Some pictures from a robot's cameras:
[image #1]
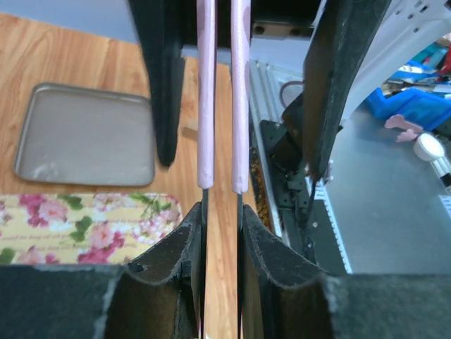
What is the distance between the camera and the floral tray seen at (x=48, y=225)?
about 0.371 m
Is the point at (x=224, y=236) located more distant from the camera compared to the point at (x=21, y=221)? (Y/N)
Y
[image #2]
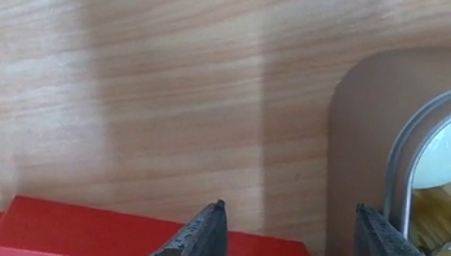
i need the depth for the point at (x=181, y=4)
about 0.169 m
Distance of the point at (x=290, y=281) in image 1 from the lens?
about 0.065 m
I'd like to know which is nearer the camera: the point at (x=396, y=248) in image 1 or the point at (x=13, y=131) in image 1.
the point at (x=13, y=131) in image 1
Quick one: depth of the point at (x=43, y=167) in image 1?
about 0.412 m
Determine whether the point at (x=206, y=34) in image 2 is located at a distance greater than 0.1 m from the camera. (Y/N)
Y
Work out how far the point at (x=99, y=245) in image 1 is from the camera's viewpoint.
about 0.378 m
